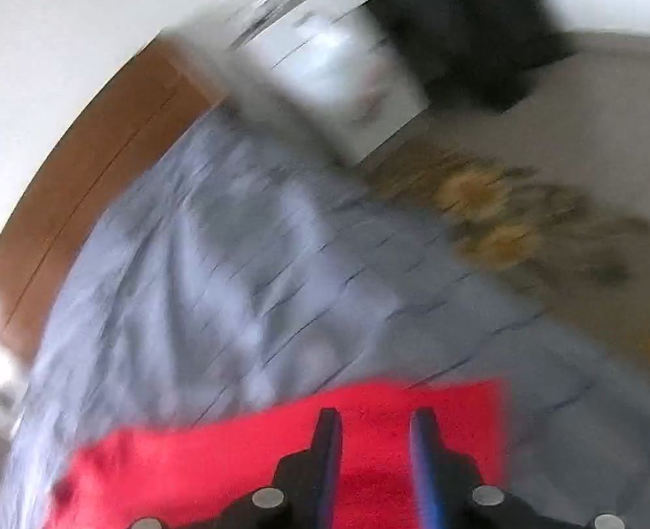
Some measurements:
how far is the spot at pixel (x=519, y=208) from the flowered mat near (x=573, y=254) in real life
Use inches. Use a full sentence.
The flowered mat near (x=573, y=254) and the spot at pixel (x=519, y=208) are 9.5 inches apart.
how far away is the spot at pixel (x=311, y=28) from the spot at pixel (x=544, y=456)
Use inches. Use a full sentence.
A straight line from the spot at pixel (x=544, y=456) to the spot at pixel (x=311, y=28) would be 61.0 inches long.
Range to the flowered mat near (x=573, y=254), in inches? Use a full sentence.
The camera depth at the flowered mat near (x=573, y=254) is 30.7 inches.
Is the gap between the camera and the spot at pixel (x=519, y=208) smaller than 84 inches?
Yes.
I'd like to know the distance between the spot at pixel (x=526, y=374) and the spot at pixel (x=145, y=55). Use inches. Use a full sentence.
The direct distance between the spot at pixel (x=526, y=374) and the spot at pixel (x=145, y=55) works out to 74.2 inches.
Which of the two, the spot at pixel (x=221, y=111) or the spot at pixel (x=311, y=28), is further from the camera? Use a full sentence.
In this photo, of the spot at pixel (x=221, y=111) and the spot at pixel (x=311, y=28), the more distant one is the spot at pixel (x=221, y=111).
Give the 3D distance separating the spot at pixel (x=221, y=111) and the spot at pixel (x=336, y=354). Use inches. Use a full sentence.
Between the spot at pixel (x=221, y=111) and the spot at pixel (x=336, y=354), the distance is 62.7 inches.
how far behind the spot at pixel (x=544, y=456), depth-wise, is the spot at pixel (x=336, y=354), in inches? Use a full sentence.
Relative to the spot at pixel (x=544, y=456), the spot at pixel (x=336, y=354) is further back by 4.1 inches.
